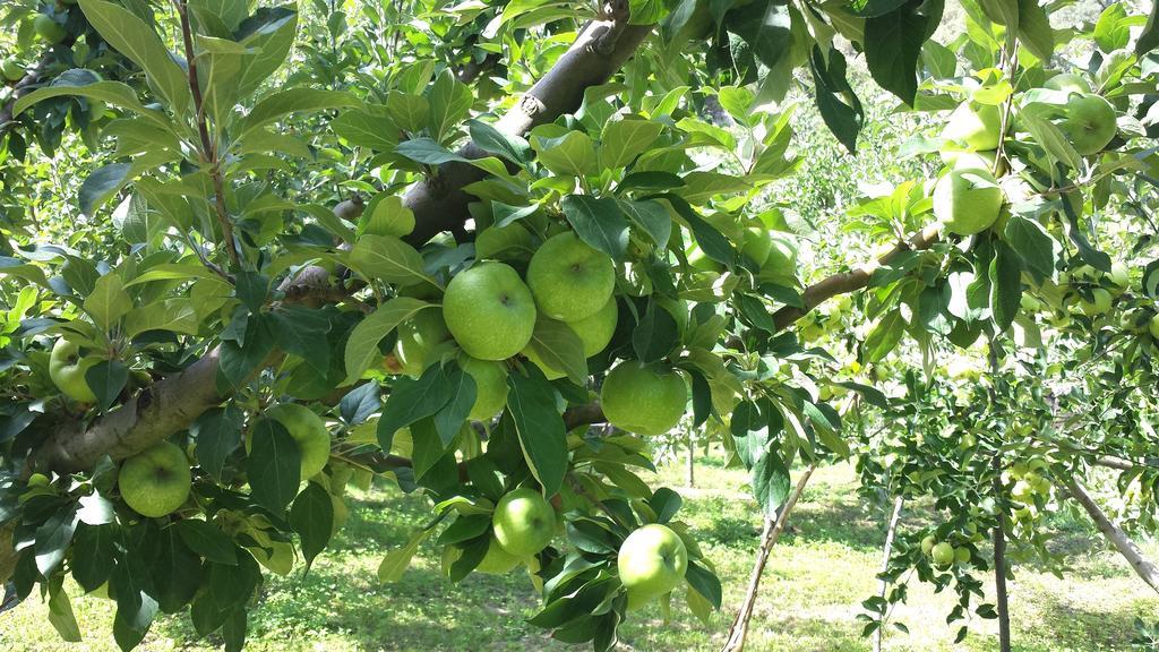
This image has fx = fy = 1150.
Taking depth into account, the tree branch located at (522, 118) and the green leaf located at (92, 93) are 0.35 meters apart.
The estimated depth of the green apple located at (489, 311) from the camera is 0.84 meters.
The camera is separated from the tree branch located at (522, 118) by 1.03 meters.
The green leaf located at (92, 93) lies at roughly 0.88 meters from the camera.
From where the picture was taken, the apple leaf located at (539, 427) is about 0.86 meters away.
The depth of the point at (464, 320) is 0.84 meters.
